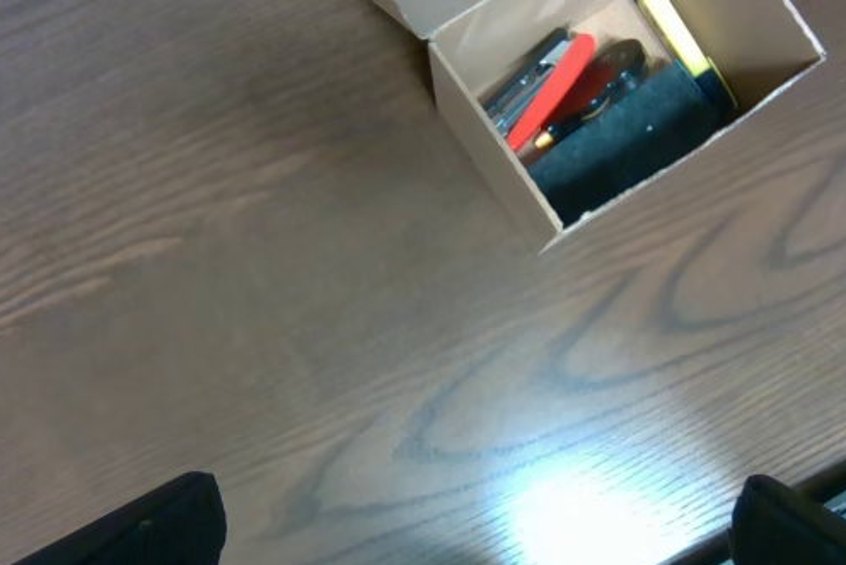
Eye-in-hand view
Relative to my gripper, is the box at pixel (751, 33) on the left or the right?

Right.

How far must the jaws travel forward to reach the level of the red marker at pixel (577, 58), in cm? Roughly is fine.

36 centimetres.

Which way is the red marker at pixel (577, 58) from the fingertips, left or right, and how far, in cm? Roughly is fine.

Right 7 centimetres.

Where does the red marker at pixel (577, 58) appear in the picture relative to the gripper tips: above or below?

Above.

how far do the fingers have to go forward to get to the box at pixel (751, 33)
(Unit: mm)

316 millimetres.

